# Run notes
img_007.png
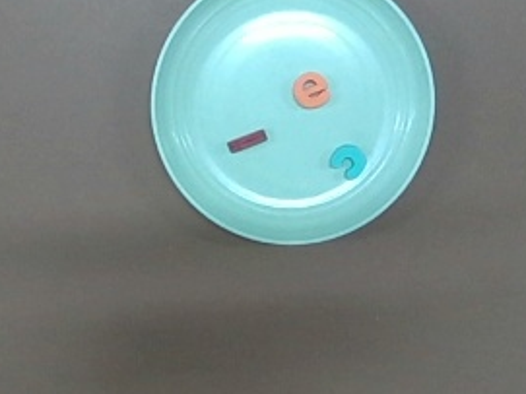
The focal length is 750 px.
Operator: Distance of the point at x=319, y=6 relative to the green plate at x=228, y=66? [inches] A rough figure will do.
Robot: It's about 3 inches.
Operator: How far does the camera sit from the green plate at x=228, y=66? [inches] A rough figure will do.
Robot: It's roughly 21 inches from the lens.
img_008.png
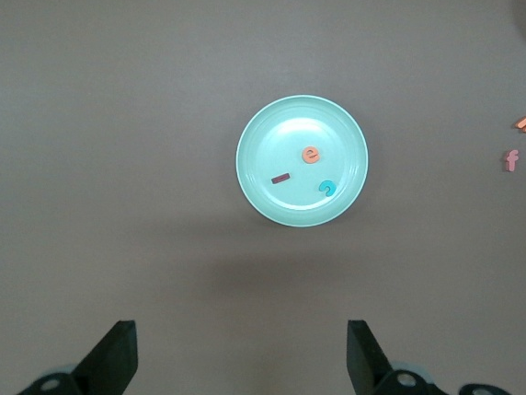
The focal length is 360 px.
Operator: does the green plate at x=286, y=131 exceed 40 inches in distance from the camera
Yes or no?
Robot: No
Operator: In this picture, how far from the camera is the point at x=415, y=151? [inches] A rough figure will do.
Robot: Looks like 22 inches.
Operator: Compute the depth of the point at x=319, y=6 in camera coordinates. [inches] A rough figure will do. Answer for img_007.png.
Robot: About 21 inches from the camera.
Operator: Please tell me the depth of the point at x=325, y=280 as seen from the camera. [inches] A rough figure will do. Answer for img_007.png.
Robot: I'd estimate 23 inches.
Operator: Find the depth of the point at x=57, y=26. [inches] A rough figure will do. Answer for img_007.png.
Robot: Around 21 inches.
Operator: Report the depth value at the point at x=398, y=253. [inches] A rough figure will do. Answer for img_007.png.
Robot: Maybe 23 inches.
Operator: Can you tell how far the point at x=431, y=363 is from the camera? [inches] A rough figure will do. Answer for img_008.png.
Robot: Approximately 24 inches.
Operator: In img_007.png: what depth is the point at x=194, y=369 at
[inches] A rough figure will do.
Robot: Somewhere near 23 inches.
